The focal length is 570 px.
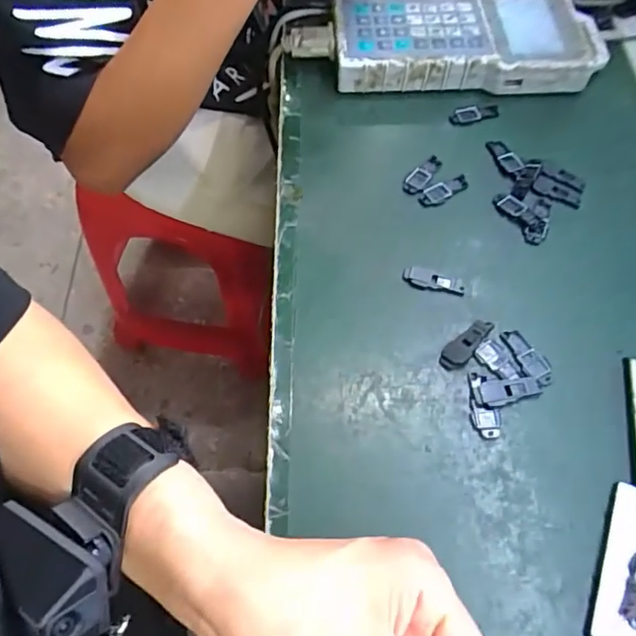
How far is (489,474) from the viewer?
1.042 feet

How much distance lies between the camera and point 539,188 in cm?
41.4

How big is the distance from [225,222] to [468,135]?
35.6 cm

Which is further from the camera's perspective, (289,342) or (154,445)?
(289,342)

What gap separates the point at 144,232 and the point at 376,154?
0.513 m

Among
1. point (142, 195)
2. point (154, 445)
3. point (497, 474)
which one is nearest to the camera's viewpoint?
point (154, 445)

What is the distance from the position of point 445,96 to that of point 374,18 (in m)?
0.090

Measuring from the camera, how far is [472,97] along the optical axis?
464mm

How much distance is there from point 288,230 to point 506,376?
175 millimetres

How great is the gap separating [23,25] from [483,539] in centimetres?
46.3

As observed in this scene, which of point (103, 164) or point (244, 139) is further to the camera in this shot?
point (244, 139)

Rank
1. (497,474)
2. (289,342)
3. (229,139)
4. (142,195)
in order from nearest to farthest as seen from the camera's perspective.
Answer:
(497,474), (289,342), (229,139), (142,195)

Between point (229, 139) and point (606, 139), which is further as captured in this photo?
point (229, 139)

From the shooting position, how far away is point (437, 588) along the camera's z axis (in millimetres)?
218

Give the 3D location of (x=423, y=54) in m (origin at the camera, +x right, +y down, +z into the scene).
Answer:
(0.083, -0.208, 0.448)

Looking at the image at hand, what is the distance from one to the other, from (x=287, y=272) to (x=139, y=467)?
0.177 metres

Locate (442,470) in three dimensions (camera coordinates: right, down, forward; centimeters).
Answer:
(7.0, 8.6, 31.9)

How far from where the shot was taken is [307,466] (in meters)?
0.318

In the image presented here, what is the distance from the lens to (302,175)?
421 millimetres

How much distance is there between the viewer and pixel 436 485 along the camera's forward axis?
0.315 metres

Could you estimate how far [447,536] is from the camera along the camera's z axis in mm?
300

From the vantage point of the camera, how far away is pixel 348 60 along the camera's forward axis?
44.2 centimetres

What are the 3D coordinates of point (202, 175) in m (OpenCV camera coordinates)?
(-0.135, -0.167, 0.664)
